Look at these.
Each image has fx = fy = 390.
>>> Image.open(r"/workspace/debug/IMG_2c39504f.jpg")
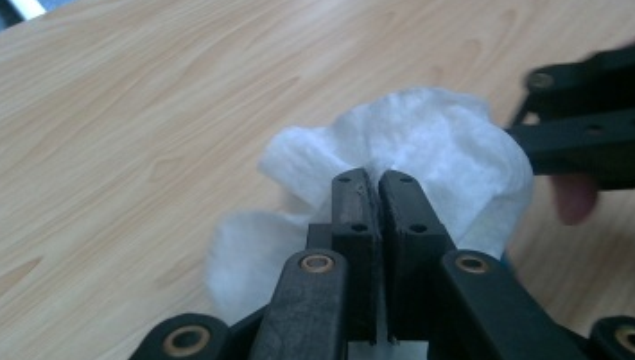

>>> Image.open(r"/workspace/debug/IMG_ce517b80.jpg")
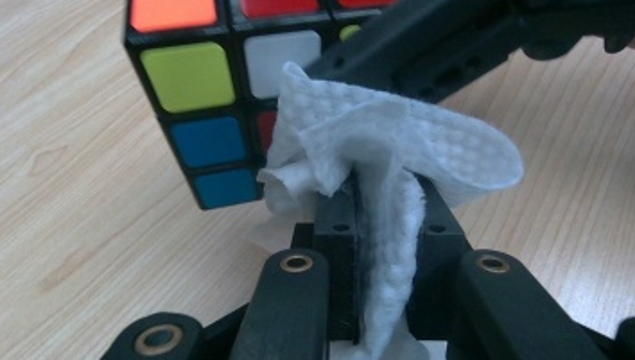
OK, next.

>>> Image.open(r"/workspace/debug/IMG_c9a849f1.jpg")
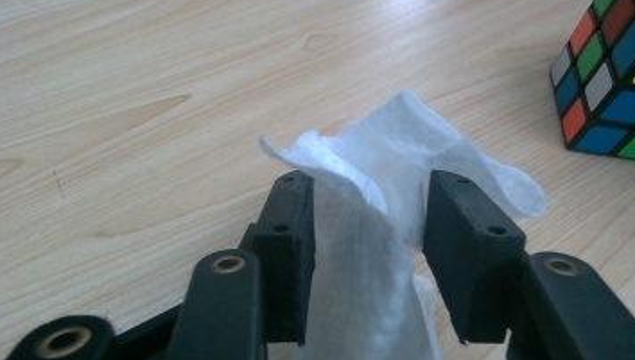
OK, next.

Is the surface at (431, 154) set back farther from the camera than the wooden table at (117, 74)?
No
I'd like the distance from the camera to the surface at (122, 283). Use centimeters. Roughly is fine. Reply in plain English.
It's about 13 centimeters away.
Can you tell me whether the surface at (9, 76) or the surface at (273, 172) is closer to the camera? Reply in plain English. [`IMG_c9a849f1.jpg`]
Looks like the surface at (273, 172).
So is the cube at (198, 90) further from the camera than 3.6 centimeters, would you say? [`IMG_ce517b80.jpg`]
Yes
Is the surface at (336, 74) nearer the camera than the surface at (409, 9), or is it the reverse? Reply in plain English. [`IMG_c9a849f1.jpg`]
The surface at (336, 74).
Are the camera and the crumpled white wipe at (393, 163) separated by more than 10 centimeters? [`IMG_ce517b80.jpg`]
No
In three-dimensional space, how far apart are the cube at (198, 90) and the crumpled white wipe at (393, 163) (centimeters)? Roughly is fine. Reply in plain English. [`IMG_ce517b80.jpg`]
Estimated: 4 centimeters.
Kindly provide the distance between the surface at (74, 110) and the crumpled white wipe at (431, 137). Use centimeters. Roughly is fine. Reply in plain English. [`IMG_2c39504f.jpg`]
Roughly 24 centimeters.
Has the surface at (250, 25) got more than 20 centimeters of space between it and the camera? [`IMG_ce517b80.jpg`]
No
